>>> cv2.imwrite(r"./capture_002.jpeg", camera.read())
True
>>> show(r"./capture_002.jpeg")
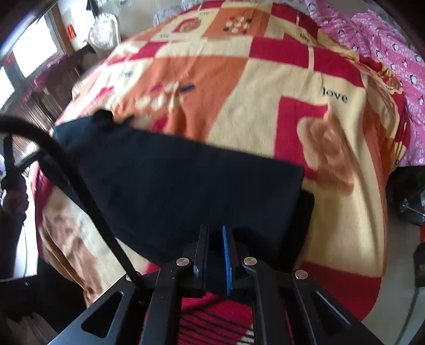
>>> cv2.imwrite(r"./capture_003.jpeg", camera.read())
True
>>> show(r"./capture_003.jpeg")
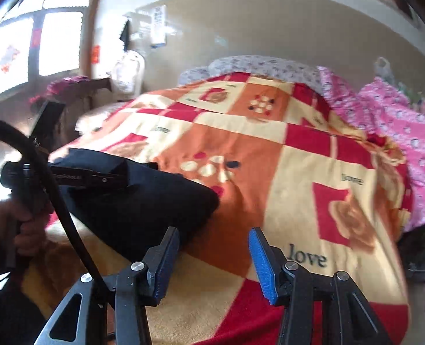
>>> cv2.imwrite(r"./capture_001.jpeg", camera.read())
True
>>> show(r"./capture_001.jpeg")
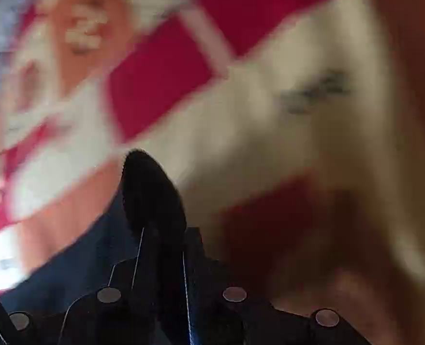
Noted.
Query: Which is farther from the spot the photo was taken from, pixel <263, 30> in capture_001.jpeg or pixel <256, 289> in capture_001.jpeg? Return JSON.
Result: {"answer": "pixel <263, 30> in capture_001.jpeg"}
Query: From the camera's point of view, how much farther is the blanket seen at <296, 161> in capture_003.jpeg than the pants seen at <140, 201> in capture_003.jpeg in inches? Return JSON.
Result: {"answer_in": 6.7}
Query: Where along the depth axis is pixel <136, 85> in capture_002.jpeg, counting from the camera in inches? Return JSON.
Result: {"answer_in": 11.7}
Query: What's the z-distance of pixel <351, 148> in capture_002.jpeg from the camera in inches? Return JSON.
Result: {"answer_in": 6.0}
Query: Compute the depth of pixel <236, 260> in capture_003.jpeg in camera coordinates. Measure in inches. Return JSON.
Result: {"answer_in": 6.9}
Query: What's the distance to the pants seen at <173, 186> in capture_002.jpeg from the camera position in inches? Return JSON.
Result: {"answer_in": 5.7}
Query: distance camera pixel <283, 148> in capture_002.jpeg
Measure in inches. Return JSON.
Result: {"answer_in": 6.7}
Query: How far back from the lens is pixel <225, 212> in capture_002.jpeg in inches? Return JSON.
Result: {"answer_in": 4.9}
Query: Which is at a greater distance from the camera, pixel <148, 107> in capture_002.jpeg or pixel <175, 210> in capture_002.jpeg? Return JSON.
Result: {"answer": "pixel <148, 107> in capture_002.jpeg"}
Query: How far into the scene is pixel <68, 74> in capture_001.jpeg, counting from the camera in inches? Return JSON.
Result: {"answer_in": 23.3}
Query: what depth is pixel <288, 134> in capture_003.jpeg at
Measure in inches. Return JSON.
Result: {"answer_in": 16.6}
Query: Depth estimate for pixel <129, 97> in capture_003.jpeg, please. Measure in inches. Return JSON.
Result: {"answer_in": 61.0}
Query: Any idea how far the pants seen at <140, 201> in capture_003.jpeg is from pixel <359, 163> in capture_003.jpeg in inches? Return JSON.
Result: {"answer_in": 18.6}
